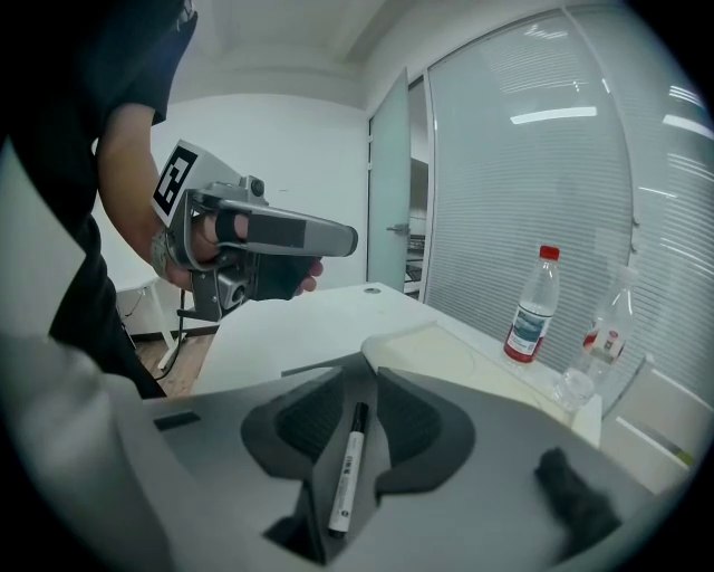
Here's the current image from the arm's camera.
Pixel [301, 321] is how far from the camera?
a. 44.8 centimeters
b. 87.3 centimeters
a.
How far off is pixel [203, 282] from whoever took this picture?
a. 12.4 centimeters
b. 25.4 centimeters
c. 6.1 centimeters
a.
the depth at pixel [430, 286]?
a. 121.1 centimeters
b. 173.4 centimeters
a.
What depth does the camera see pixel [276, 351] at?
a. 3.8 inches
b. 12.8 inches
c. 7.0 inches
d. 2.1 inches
b.
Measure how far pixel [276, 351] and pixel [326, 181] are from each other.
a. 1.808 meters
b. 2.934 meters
a.
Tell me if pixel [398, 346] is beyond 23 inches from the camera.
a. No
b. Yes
a.
